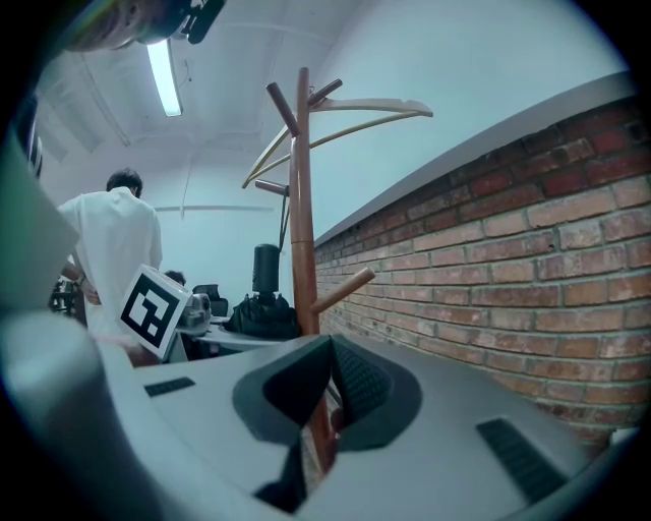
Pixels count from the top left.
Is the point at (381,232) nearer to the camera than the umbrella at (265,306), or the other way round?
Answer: umbrella at (265,306)
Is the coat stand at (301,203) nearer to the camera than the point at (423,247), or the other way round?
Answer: coat stand at (301,203)
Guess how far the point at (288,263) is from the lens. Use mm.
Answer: 1953
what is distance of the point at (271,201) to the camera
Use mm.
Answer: 1994
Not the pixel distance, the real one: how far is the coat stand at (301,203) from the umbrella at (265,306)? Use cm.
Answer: 15
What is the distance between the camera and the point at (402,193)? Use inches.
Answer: 19
